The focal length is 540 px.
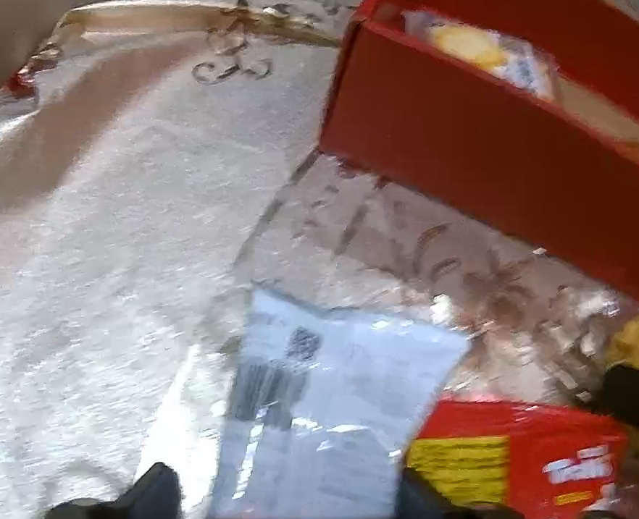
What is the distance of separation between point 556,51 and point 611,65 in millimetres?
40

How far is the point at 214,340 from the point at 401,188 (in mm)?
107

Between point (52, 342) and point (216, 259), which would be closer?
point (52, 342)

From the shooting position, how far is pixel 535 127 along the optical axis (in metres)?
0.187

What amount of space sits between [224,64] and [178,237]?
108 mm

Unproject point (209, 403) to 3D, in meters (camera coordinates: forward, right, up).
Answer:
(0.165, -0.035, -0.045)

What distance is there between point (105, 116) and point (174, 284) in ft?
0.282

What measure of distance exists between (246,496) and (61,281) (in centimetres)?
10.4

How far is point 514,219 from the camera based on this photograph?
0.738ft

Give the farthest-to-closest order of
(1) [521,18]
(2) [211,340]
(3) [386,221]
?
(1) [521,18]
(3) [386,221]
(2) [211,340]

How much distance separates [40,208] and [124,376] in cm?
7.6

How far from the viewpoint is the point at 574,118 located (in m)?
0.179

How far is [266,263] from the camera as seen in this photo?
0.197 metres

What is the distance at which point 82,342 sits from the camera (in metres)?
0.166

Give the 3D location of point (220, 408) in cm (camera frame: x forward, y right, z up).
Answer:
(16.4, -3.1, -4.7)

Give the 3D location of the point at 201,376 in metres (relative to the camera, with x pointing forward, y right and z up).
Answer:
(0.169, -0.038, -0.038)

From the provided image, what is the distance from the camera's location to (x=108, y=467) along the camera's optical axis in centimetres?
14.7

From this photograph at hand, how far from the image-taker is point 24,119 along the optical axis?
0.591 ft

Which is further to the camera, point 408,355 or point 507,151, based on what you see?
point 507,151

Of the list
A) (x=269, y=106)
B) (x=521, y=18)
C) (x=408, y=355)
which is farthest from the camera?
(x=521, y=18)

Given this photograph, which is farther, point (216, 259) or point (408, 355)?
point (216, 259)

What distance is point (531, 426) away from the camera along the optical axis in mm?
152

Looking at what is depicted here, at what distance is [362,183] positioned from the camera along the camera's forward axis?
22.8 cm
